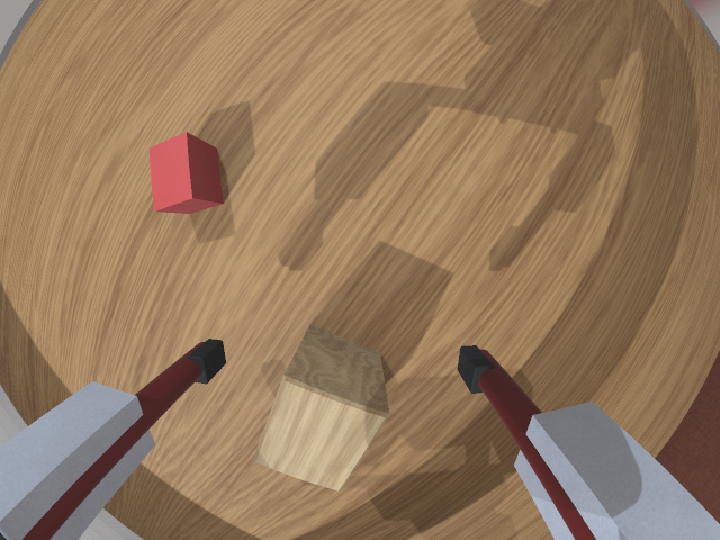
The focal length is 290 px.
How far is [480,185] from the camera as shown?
0.512 ft

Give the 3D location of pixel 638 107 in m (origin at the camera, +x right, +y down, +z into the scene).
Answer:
(0.241, -0.141, 0.143)

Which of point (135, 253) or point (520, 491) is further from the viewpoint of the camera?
point (520, 491)

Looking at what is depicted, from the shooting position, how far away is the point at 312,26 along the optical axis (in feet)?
0.47

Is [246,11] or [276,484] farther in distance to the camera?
[276,484]

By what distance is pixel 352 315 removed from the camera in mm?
166

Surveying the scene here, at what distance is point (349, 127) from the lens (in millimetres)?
152

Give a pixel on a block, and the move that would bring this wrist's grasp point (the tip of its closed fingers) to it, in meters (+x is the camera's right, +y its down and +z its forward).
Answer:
(325, 411), offset (-0.004, 0.017, -0.014)

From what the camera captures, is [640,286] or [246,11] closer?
[246,11]

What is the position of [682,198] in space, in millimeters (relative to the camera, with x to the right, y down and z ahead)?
(310, -69, 153)

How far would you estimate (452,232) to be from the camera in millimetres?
160

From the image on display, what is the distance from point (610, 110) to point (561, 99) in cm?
5.5

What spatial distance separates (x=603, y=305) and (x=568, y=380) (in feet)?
0.21

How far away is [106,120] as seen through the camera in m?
0.15

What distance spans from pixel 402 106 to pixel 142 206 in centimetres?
17.9

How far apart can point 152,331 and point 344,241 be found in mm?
151

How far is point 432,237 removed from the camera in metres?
0.16

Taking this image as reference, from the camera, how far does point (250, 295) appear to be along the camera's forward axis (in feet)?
0.54
